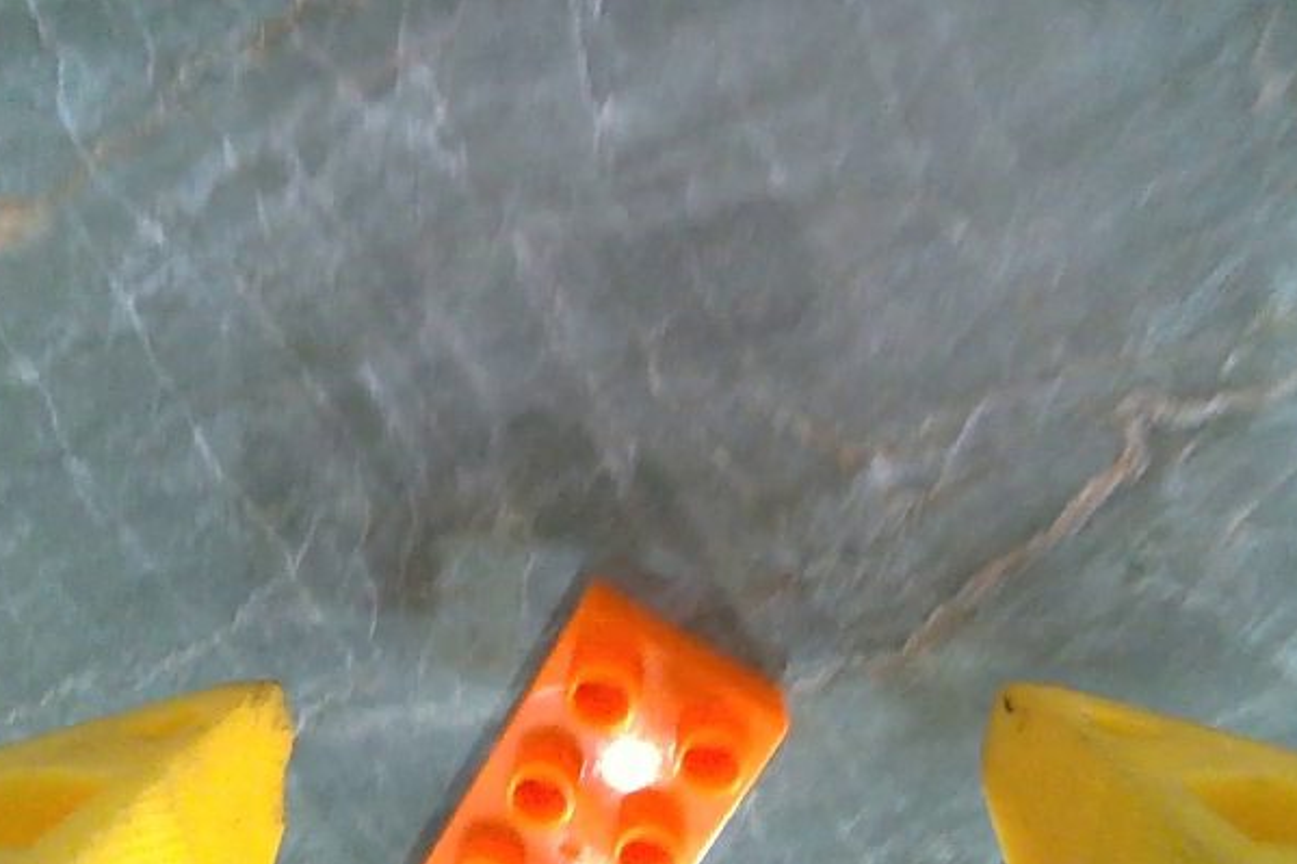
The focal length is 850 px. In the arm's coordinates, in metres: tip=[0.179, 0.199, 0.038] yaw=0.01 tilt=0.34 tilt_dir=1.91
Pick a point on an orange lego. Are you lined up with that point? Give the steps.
Orange lego: at (607, 782)
Spot straight below the gripper: (653, 664)
Error right in the image ≈ -0.006 m
Error up in the image ≈ -0.016 m
Image right, in the arm's axes = (cos(yaw), sin(yaw)) = (cos(0.01), sin(0.01)) = (1.000, 0.010)
Image up, in the arm's axes = (-sin(yaw), cos(yaw)) = (-0.010, 1.000)
Move = error right * image right + error up * image up = -0.006 * (1.000, 0.010) + (-0.016) * (-0.010, 1.000) = (-0.006, -0.016) m
New position = tip + move = (0.179, 0.199) + (-0.006, -0.016) = (0.173, 0.183) m
Distance to move = sqrt((-0.006)^2 + (-0.016)^2) = 0.017 m
Lined up (within 0.02 m)? 0.017 < 0.02, so yes
